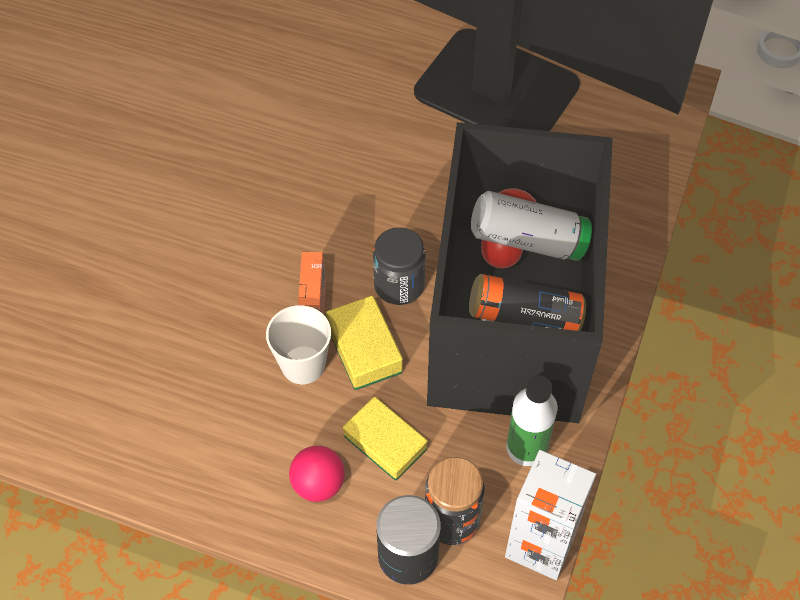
Guess how far the cup near (299, 342) is from the lens. Measure in m. Format: JSON
Answer:
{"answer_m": 1.63}
Say how much deeper the monitor near (570, 36) sits than the can near (408, 539). Measure in m. Format: JSON
Answer:
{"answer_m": 0.31}
The bottle near (531, 421) vs pixel (454, 72), which is nearer the lens? Format: JSON
Answer:
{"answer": "bottle near (531, 421)"}
Is it pixel (580, 560) or pixel (118, 311) that's closer to the camera? Format: JSON
Answer:
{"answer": "pixel (118, 311)"}
How far does pixel (346, 361) lie from the point of view of this shot in m? Format: JSON
Answer:
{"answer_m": 1.58}
